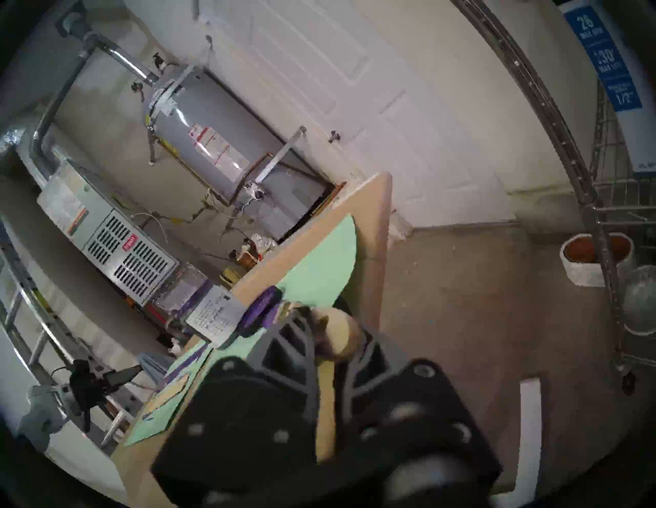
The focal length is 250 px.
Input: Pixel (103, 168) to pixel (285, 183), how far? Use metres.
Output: About 1.69 m.
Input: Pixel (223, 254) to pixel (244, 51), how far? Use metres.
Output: About 1.56 m.
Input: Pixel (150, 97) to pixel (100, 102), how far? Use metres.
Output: About 0.90 m.
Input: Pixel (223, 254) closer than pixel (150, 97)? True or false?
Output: False.
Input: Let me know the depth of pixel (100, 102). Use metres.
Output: About 1.78 m.
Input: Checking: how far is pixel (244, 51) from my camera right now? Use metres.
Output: About 1.33 m.
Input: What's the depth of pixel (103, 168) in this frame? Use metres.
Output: About 1.88 m.
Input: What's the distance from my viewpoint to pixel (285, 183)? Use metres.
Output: About 1.75 m.
